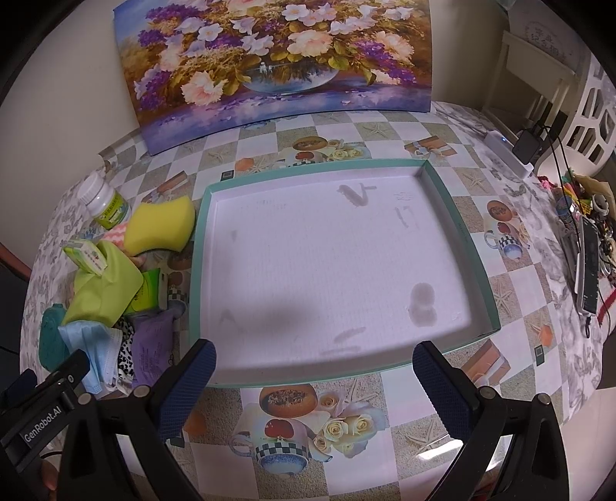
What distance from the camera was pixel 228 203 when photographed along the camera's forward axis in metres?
0.285

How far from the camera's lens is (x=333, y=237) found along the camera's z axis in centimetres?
25.4

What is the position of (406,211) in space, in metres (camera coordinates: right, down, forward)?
(0.114, -0.073, 0.264)

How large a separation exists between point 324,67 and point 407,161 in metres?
0.241

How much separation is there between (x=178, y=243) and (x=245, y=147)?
7.85 inches

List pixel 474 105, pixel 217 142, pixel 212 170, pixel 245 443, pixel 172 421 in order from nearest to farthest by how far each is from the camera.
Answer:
pixel 172 421 → pixel 245 443 → pixel 212 170 → pixel 217 142 → pixel 474 105

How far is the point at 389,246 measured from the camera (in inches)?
9.69

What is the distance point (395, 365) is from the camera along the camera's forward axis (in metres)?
0.175

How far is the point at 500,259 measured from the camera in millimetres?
235

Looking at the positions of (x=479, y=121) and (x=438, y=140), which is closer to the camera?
(x=438, y=140)

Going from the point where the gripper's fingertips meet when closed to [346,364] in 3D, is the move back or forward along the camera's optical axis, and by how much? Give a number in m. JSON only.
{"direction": "forward", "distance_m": 0.072}

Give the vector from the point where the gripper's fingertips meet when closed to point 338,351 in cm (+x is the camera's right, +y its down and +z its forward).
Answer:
(2.3, 3.6, 7.7)

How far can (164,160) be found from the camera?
1.170ft

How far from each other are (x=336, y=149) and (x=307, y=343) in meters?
0.275

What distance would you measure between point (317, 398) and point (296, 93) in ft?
1.509

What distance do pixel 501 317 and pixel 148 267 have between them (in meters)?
0.442

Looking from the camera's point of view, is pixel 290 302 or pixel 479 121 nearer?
pixel 290 302

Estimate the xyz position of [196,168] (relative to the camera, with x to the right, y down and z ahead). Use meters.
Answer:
(-0.191, -0.169, 0.330)

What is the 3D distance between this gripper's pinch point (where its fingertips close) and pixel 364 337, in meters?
0.097

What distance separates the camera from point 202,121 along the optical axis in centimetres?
34.6

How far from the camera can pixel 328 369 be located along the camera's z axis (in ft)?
0.657

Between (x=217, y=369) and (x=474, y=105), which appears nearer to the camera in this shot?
(x=217, y=369)

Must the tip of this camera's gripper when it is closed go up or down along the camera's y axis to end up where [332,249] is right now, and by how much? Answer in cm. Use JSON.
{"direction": "up", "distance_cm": 5.9}

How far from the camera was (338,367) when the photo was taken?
20.1 centimetres

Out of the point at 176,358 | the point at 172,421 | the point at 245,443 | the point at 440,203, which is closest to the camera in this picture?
the point at 172,421

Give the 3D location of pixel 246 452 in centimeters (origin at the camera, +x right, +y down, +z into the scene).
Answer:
(-6.2, 17.2, 17.0)

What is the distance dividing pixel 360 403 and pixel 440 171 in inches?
12.95
